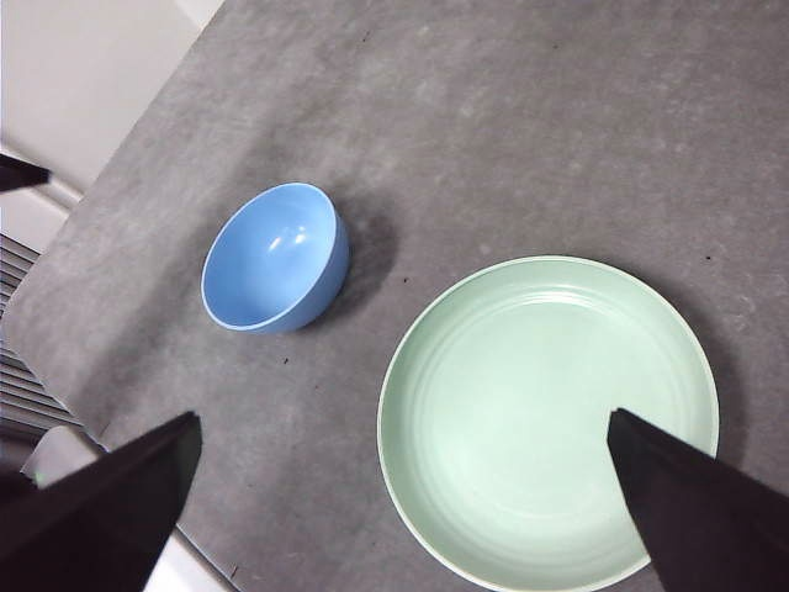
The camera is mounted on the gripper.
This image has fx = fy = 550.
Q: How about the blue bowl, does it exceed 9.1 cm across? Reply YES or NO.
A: YES
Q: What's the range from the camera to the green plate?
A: 36.3 cm
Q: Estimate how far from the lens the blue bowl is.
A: 50.6 cm
